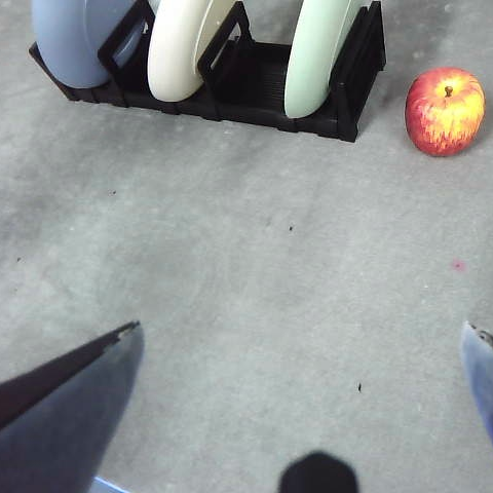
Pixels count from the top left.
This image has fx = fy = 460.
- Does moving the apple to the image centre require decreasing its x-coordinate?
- yes
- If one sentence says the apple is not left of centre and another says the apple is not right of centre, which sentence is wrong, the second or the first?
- the second
